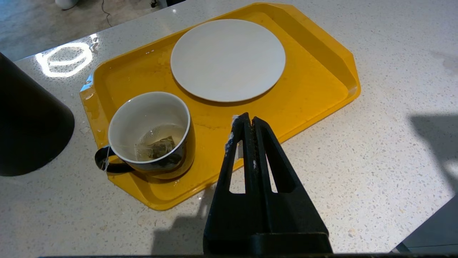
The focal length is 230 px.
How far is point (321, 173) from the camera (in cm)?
32.8
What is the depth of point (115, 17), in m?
1.894
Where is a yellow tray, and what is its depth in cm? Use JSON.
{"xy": [315, 82], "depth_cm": 40.8}
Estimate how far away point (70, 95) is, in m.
0.406
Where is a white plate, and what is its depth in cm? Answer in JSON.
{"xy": [227, 59], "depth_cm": 42.6}
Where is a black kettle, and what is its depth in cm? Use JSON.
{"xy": [28, 121], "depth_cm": 29.8}
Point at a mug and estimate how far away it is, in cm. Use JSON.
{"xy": [150, 136], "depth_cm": 31.4}
